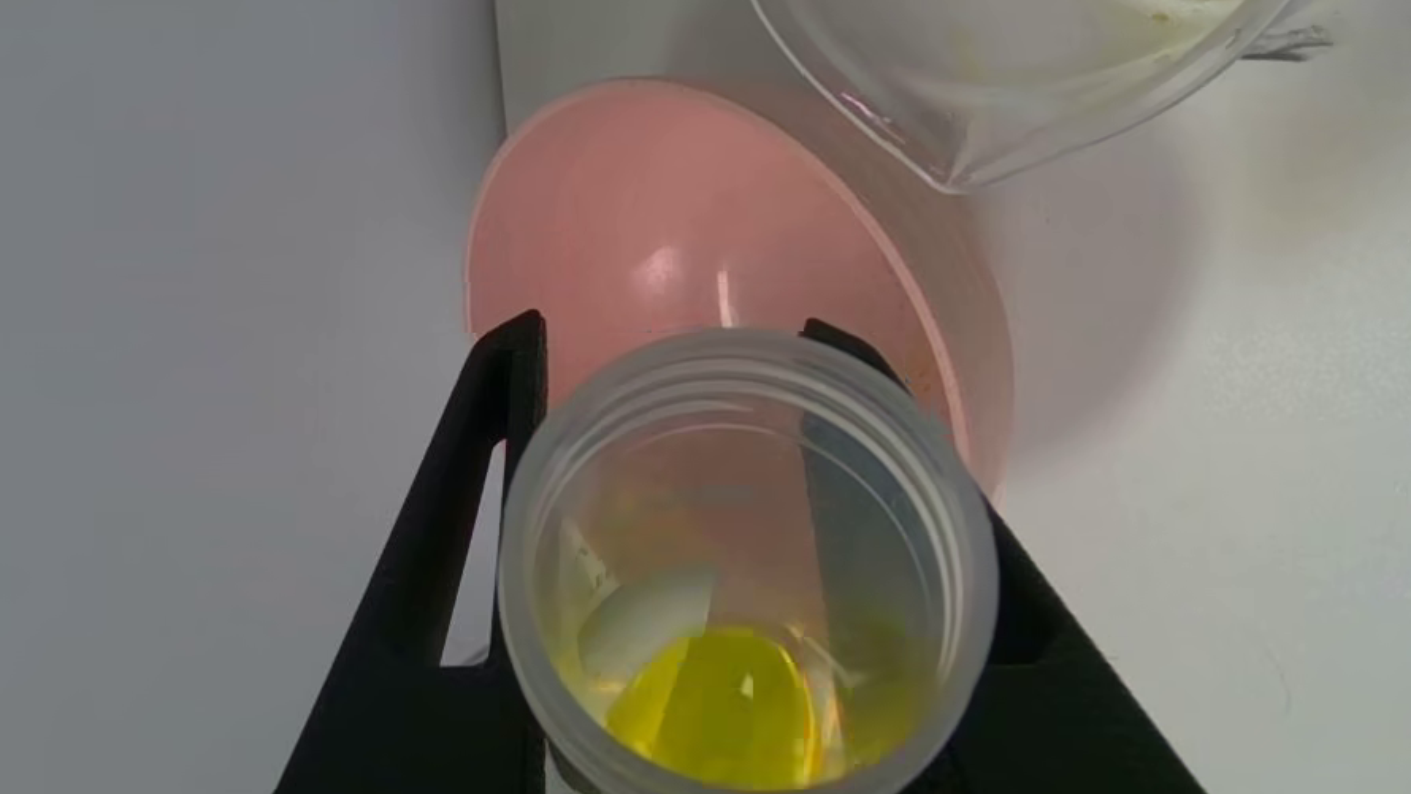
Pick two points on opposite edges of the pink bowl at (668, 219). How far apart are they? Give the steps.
Physical size ≈ 12.9 cm
Edge pixels: (478, 205), (1001, 312)
Apparent size = √((1001 − 478)² + (312 − 205)²) = 534 px
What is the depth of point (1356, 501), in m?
0.216
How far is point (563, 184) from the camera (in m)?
0.267
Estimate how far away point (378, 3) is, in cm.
30.7
